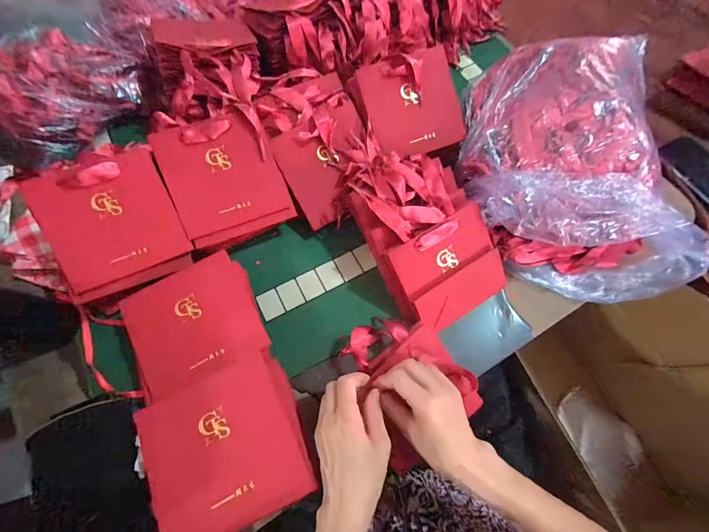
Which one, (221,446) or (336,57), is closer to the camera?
(221,446)

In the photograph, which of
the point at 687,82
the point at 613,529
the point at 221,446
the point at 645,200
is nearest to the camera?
the point at 221,446

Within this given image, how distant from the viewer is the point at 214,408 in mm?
347

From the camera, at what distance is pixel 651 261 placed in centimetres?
43.4

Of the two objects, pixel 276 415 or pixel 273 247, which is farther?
pixel 273 247

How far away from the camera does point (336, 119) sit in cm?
48.2

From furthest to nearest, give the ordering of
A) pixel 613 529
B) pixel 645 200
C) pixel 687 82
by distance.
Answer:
1. pixel 687 82
2. pixel 613 529
3. pixel 645 200

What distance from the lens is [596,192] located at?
0.384 meters

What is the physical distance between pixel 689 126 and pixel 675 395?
548 mm

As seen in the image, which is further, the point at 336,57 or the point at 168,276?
the point at 336,57

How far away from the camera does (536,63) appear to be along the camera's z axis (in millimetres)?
466

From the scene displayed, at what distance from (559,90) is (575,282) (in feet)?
0.865

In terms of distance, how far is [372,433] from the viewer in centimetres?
33.8

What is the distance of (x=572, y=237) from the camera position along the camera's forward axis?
407 millimetres

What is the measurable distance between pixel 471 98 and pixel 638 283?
359 millimetres

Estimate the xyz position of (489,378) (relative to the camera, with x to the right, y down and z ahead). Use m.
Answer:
(0.223, 0.186, 0.541)

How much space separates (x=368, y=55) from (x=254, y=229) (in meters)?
0.352

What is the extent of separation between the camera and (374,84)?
1.538ft

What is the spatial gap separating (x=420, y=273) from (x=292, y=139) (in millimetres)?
257

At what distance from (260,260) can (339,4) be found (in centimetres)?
41.7

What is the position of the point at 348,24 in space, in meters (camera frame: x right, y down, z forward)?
(-0.010, -0.389, 0.528)

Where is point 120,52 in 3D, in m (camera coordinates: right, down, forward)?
(-0.373, -0.340, 0.522)

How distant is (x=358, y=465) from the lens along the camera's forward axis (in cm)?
30.8
